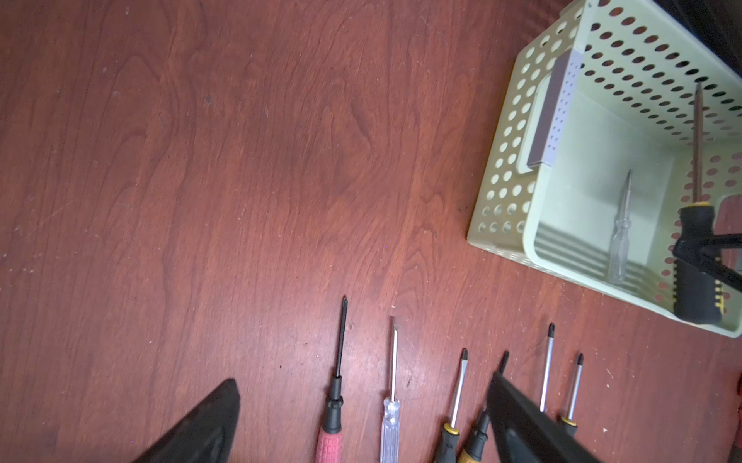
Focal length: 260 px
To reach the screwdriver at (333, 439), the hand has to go left.
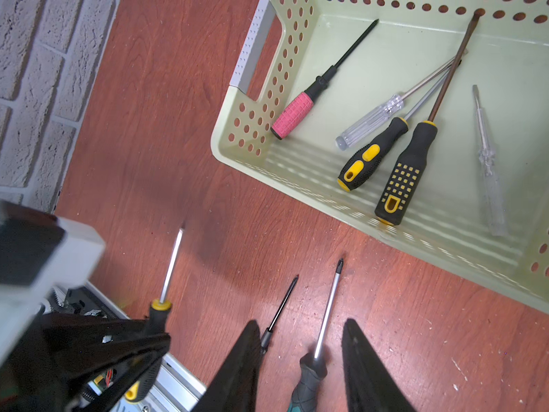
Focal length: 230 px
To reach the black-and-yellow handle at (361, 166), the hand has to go right.
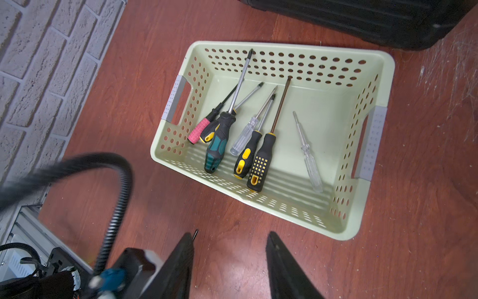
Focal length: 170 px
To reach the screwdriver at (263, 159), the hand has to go right.
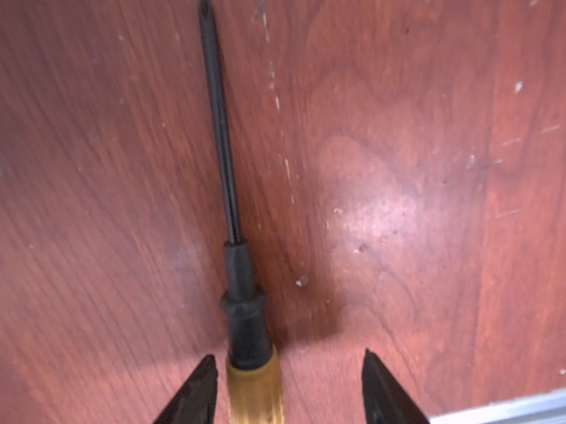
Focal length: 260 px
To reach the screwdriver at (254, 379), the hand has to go left.
